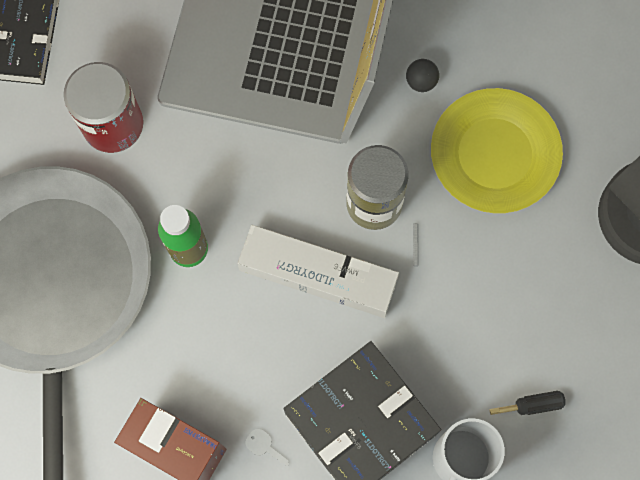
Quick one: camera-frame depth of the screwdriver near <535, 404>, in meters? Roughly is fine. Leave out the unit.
1.4
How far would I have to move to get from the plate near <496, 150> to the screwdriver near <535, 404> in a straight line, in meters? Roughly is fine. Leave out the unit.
0.3
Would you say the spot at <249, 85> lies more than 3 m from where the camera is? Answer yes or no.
No.
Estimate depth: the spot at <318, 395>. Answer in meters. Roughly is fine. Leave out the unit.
1.3
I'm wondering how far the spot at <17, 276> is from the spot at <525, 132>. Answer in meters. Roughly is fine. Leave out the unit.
0.6
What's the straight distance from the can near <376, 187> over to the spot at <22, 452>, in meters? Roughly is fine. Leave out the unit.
0.5
